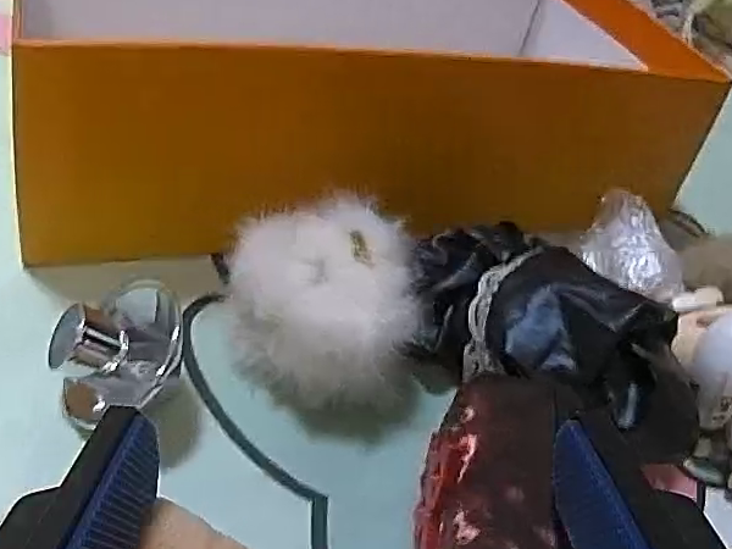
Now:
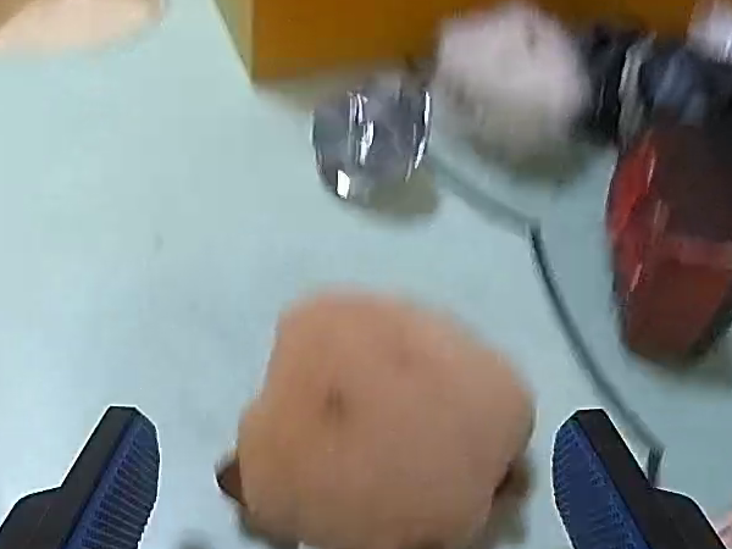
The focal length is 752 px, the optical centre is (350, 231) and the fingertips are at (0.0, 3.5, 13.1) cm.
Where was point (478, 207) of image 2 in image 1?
[256, 464]
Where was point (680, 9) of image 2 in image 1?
[585, 201]
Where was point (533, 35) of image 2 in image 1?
[359, 244]
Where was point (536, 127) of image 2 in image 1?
[337, 368]
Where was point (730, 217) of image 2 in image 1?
[563, 539]
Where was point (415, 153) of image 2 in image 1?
[174, 391]
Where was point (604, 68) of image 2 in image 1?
[454, 288]
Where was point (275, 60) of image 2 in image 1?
[44, 240]
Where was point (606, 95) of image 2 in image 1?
[454, 321]
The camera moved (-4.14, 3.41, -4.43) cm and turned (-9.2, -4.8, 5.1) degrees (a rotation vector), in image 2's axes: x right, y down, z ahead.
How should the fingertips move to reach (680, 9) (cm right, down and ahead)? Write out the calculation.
In image 1: (585, 201)
Lens distortion: too large to triangulate
Estimated depth ≈ 28.5 cm
Right of the camera ≈ 13.9 cm
Down from the camera ≈ -9.4 cm
From the fingertips = (right, down, depth) − fingertips = (13.9, -9.4, 28.5) − (0.0, 3.5, 13.1) = (13.9, -12.9, 15.4) cm
Is that point where the fingertips would close? no
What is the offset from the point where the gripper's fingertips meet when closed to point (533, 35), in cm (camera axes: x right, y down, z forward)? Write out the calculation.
In image 1: (359, 244)
Lens distortion: too large to triangulate
Estimated depth ≈ 22.9 cm
Right of the camera ≈ 5.8 cm
Down from the camera ≈ -6.2 cm
From the fingertips = (right, down, depth) − fingertips = (5.8, -6.2, 22.9) − (0.0, 3.5, 13.1) = (5.8, -9.7, 9.8) cm
Is that point where the fingertips would close? no
